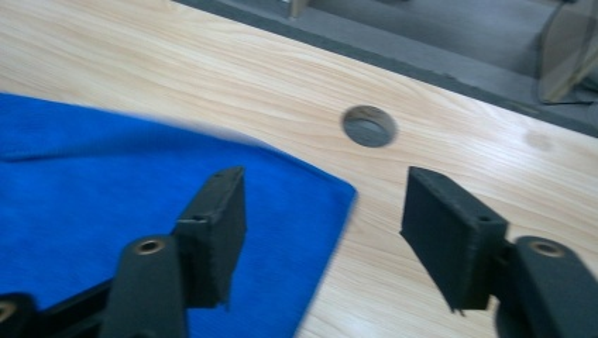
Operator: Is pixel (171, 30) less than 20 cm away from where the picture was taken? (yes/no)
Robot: no
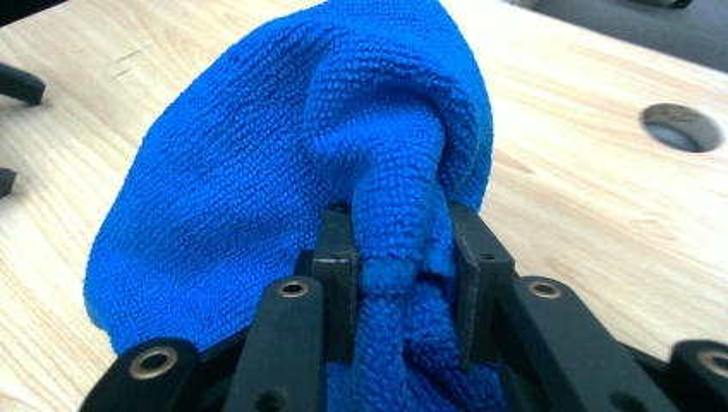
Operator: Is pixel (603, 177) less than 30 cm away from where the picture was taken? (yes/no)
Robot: yes
